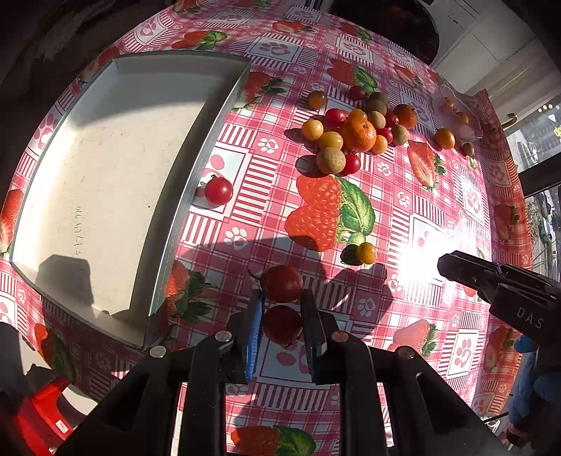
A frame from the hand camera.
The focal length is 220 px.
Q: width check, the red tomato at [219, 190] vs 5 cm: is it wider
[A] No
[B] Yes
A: [A]
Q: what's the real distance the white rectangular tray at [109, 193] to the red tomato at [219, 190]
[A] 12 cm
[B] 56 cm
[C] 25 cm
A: [A]
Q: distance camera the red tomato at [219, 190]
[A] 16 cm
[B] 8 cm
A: [A]
